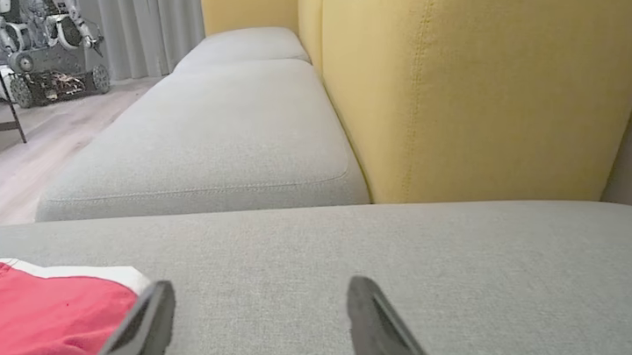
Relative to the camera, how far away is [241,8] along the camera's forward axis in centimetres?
285.7

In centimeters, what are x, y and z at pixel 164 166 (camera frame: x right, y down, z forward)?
(-25.2, -1.9, 71.0)

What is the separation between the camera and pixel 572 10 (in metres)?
0.561

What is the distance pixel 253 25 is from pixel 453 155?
2508 mm

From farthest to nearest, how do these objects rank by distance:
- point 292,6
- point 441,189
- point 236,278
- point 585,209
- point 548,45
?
point 292,6 → point 441,189 → point 548,45 → point 585,209 → point 236,278

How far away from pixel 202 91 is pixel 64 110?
216.6 centimetres

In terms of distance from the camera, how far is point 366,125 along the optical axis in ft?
2.551

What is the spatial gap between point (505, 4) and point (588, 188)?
0.949 ft

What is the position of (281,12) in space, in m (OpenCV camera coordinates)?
(-0.223, -0.982, 2.820)

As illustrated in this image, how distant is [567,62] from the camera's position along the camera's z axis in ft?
1.905

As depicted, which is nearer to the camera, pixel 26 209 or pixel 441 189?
pixel 441 189

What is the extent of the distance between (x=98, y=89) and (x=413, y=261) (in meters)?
3.373

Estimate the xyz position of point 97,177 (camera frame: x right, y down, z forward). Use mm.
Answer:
(-364, -4, 693)

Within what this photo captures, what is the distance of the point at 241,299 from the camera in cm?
33.1

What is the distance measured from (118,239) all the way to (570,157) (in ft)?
1.923

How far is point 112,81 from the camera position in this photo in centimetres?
368.3

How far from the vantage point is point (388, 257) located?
38.9 centimetres

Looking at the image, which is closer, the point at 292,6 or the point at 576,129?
the point at 576,129

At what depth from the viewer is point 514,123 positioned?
605mm

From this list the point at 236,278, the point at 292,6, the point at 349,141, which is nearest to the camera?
the point at 236,278

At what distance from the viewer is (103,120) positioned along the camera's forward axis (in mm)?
2478

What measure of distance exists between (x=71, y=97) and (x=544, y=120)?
129.25 inches

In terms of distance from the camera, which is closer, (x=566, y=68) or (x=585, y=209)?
(x=585, y=209)
